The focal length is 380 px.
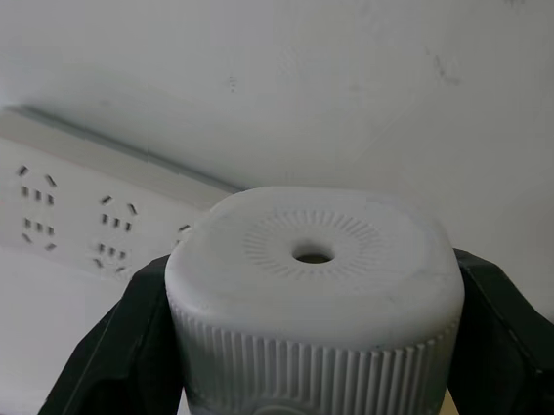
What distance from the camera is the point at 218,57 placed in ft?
0.55

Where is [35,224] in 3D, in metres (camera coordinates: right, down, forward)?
(-0.134, 0.009, 0.207)

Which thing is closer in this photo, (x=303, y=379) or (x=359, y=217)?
(x=303, y=379)

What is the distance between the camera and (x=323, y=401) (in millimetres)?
62

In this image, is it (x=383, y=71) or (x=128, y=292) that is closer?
(x=128, y=292)

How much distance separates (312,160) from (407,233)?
0.12 m

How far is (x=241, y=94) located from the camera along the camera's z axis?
178 mm

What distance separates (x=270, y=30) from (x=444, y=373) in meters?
0.14

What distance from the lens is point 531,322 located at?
0.06 m

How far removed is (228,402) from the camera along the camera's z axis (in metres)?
0.07

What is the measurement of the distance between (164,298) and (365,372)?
0.04 m

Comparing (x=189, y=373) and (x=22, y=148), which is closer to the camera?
(x=189, y=373)

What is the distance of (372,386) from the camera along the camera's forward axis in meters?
0.06

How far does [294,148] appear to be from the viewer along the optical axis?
0.19m

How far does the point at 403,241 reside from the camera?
0.08m

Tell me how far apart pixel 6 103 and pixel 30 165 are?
37 mm

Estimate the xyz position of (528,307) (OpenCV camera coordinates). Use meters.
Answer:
(0.044, 0.017, 0.066)

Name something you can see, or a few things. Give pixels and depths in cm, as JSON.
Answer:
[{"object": "mosquito repellent heater", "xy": [312, 307], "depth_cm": 6.1}]
